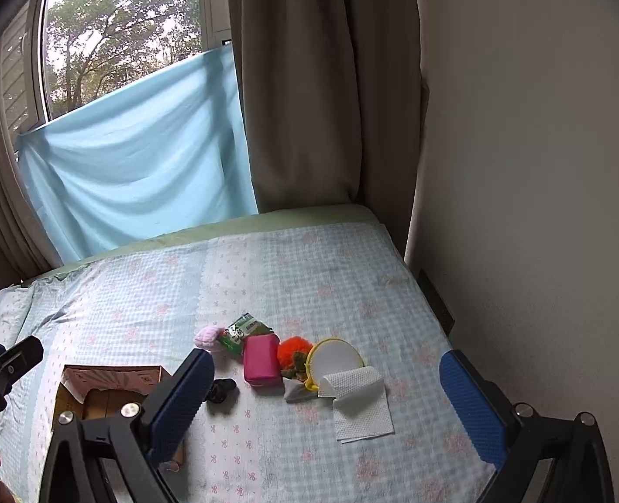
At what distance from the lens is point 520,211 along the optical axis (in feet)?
1.400

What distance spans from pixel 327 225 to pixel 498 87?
0.623 meters

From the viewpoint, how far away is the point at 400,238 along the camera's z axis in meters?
1.022

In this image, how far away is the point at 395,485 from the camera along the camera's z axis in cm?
27.9

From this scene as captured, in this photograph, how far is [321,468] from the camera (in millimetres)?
321

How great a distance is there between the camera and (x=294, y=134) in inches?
30.99

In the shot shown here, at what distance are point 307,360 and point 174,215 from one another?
37.17 inches

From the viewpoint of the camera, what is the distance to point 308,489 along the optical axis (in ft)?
0.964

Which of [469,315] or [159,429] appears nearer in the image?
[159,429]

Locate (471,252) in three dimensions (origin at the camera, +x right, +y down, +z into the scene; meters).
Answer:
(0.435, -0.005, 0.630)

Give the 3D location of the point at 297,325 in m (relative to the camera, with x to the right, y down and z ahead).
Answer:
(-0.027, 0.156, 0.556)

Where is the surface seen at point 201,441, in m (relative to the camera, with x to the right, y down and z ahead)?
(-0.205, 0.337, 0.366)

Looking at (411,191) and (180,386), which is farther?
(411,191)

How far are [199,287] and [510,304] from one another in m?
0.775

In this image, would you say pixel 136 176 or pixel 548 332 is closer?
pixel 548 332

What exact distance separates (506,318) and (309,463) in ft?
1.724

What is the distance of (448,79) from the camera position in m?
0.553

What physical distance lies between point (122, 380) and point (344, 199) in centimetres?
85.5

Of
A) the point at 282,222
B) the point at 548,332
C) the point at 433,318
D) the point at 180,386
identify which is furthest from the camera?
the point at 282,222

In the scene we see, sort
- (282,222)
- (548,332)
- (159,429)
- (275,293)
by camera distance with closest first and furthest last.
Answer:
1. (159,429)
2. (548,332)
3. (275,293)
4. (282,222)

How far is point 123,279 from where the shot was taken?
2.353 ft

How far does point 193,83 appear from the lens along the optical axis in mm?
786

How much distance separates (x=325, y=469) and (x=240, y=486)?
0.148m
